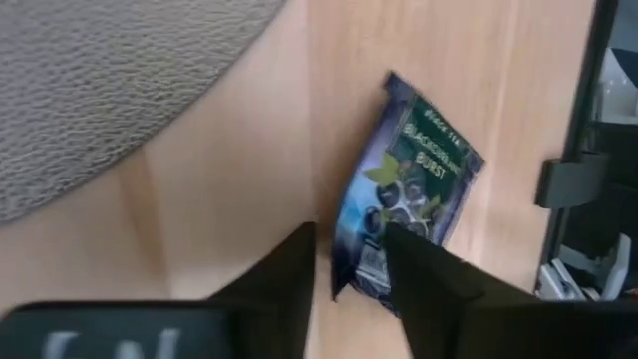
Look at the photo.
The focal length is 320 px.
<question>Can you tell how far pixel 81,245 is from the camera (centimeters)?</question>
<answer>I'd say 7.3 centimeters.</answer>
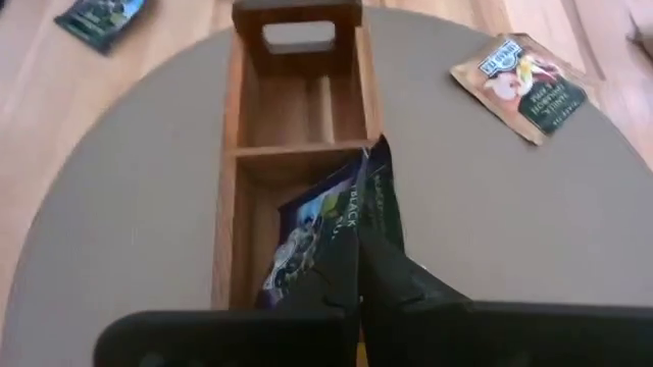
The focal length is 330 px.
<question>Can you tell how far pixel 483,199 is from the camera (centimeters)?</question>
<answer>I'd say 19.6 centimeters.</answer>
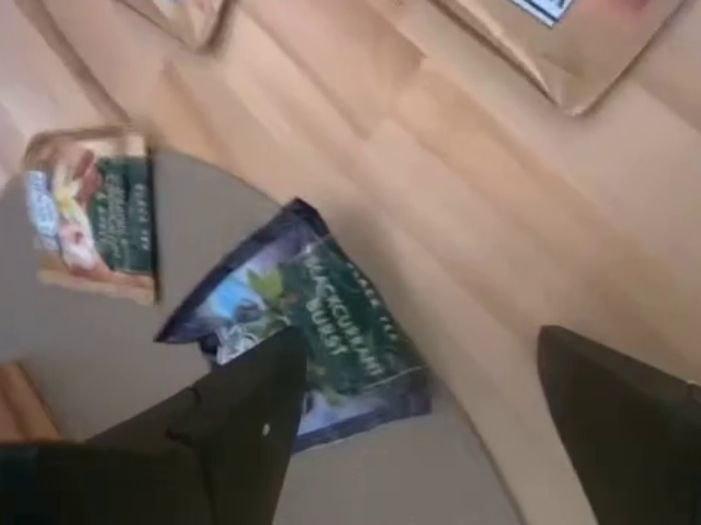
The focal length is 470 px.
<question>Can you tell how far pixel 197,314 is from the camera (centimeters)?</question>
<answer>I'd say 14.9 centimeters.</answer>
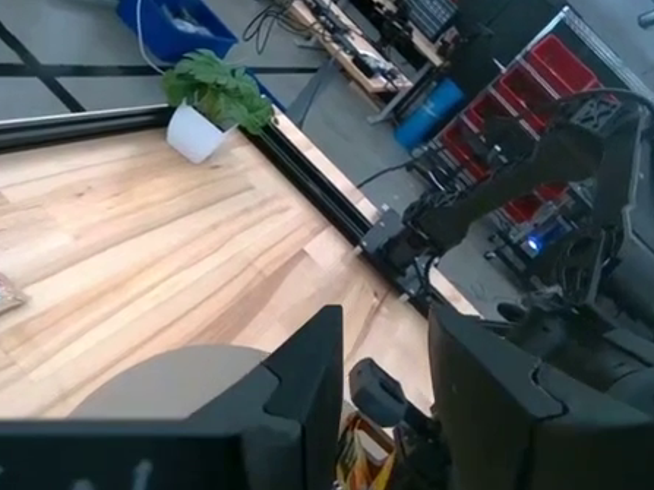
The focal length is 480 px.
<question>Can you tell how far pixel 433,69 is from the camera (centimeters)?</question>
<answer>I'd say 425.5 centimeters.</answer>
